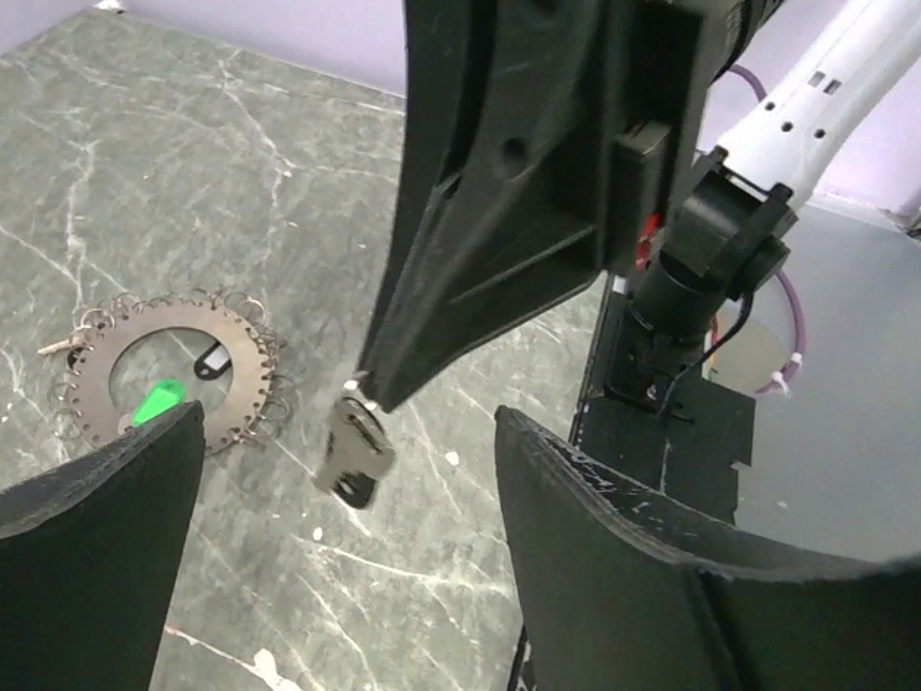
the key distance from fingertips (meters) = 0.048
